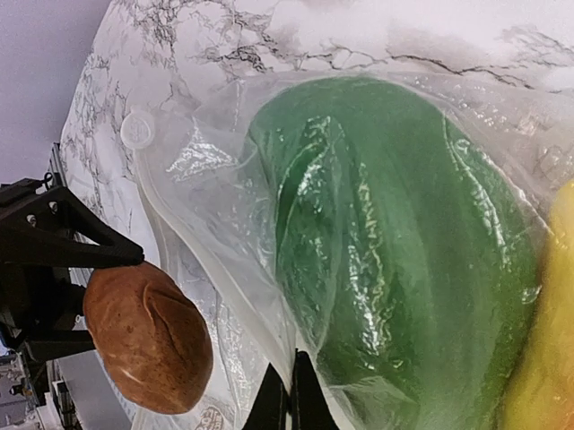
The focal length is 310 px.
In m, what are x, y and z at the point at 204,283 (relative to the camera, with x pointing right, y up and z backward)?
(-0.054, -0.052, -0.217)

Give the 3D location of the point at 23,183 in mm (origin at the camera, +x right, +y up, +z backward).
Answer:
(-162, 19, -149)

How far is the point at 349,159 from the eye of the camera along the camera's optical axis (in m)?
0.133

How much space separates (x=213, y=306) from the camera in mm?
210

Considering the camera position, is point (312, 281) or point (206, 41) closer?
point (312, 281)

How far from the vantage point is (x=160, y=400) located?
0.106 m

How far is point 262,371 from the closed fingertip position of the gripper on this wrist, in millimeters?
104

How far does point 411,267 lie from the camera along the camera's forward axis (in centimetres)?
11.8

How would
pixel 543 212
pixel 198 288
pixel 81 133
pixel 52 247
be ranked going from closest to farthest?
pixel 543 212, pixel 52 247, pixel 198 288, pixel 81 133

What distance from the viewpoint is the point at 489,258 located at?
0.339 feet

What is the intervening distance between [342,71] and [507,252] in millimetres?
121

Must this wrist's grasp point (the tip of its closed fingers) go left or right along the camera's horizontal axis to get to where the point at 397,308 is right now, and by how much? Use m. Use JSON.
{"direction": "right", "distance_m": 0.048}

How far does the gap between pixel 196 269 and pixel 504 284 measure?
0.643ft

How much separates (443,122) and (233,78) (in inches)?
5.80

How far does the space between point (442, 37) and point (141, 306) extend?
0.606 ft

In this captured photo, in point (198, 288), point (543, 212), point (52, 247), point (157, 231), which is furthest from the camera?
point (157, 231)

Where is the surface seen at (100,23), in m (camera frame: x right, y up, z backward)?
(-0.367, 0.387, -0.476)

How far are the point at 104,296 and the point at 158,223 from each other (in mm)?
142

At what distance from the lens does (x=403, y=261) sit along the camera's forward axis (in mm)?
119

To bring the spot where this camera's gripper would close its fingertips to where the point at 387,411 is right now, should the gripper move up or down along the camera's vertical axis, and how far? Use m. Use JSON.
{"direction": "down", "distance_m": 0.043}

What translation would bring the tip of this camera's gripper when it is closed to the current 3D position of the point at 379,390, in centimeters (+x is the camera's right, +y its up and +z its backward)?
(4.5, -2.9, -2.7)

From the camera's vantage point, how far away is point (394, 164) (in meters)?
0.124

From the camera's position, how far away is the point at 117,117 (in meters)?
0.330

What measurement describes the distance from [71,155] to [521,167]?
603 mm

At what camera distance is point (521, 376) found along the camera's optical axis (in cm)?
8.6

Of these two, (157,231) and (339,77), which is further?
(157,231)

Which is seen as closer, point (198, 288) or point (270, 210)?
point (270, 210)
